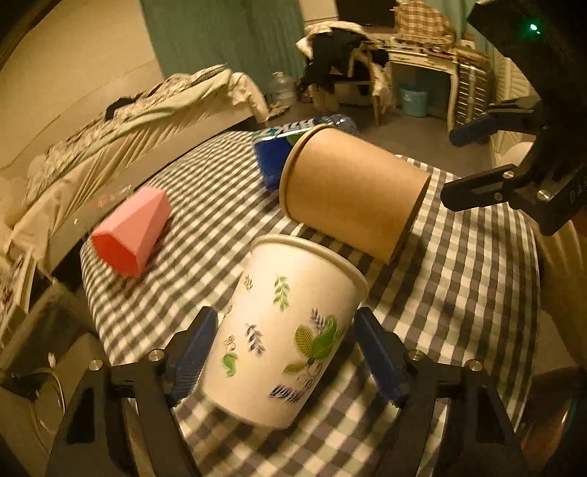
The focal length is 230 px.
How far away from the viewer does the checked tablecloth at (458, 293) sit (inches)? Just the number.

5.1

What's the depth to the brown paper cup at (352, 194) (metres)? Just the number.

0.129

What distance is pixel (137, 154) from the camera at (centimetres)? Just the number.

96.7

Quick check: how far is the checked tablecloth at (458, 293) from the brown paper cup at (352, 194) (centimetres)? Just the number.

11.2

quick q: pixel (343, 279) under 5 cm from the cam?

no

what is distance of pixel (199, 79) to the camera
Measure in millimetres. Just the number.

1043

